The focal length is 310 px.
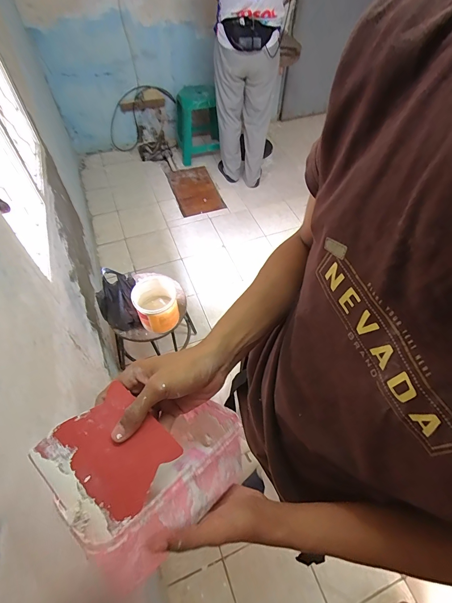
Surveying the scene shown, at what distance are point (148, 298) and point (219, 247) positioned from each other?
983 mm

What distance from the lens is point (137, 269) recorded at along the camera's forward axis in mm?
1976

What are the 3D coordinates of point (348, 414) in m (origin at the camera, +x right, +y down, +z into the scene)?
(0.112, 0.103, 0.288)

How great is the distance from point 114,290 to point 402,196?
109.5cm

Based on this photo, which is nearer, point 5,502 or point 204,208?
point 5,502

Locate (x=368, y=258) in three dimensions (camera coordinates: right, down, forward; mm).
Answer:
(106, -32, 236)

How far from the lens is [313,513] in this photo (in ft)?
1.122

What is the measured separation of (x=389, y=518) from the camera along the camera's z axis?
32.2 centimetres

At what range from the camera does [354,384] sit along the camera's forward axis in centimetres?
27.3

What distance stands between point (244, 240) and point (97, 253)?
964 millimetres

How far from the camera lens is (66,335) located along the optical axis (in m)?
0.944

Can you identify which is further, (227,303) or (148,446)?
(227,303)

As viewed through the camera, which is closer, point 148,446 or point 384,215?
point 384,215

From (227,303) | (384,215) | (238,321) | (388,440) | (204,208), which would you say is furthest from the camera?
(204,208)

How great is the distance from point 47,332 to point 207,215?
1.651m

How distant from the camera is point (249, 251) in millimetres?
2060

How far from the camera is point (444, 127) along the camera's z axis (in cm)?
17.7

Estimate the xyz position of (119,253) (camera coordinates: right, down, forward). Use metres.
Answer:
(-0.702, -0.315, 2.065)

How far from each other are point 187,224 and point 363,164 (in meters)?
2.087

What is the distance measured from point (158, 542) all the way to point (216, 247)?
1918 millimetres

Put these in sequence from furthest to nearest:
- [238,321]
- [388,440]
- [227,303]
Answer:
[227,303] > [238,321] > [388,440]

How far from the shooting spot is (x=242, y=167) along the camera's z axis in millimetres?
2440

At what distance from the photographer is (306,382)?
1.155ft
